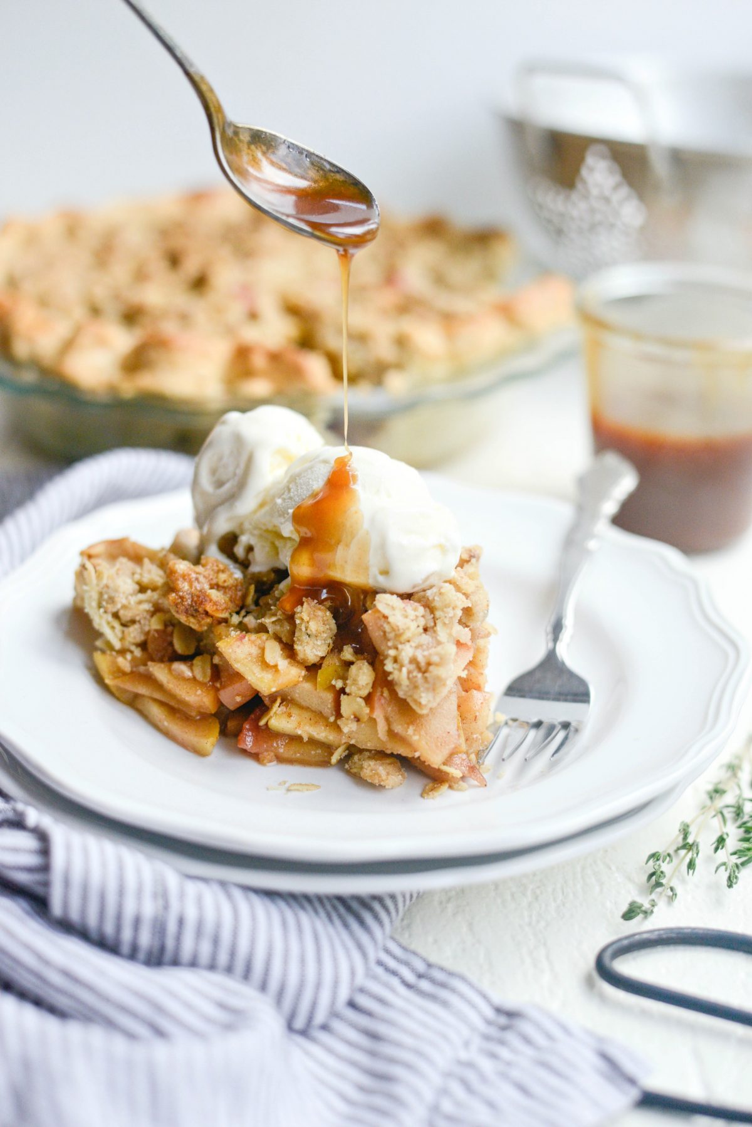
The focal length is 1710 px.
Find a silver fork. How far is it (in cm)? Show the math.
Location: (551, 680)
Edge pixels: (527, 761), (612, 452)
Span in the image = √((612 − 527)² + (761 − 452)²) = 320 px
Real span ≈ 9.5 cm
Depth = focal length × real span / span in the image = 1710 × 9.5 / 320 = 50.8 cm
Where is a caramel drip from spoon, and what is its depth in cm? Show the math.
Location: (344, 327)
Edge pixels: (344, 251), (348, 451)
Span in the image = √((348 − 344)² + (451 − 251)²) = 200 px
Real span ≈ 5.7 cm
Depth = focal length × real span / span in the image = 1710 × 5.7 / 200 = 48.7 cm
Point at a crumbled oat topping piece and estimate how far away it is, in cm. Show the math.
Location: (418, 642)
Edge pixels: (416, 595), (423, 714)
Span in the image = √((423 − 416)² + (714 − 595)²) = 119 px
Real span ≈ 3.2 cm
Depth = focal length × real span / span in the image = 1710 × 3.2 / 119 = 46.0 cm
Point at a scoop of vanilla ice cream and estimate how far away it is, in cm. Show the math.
Location: (386, 521)
Edge pixels: (250, 509), (460, 539)
Span in the image = √((460 − 250)² + (539 − 509)²) = 212 px
Real span ≈ 5.8 cm
Depth = focal length × real span / span in the image = 1710 × 5.8 / 212 = 46.8 cm
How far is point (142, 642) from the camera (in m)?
0.49
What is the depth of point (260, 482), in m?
0.49
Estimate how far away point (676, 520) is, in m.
0.66
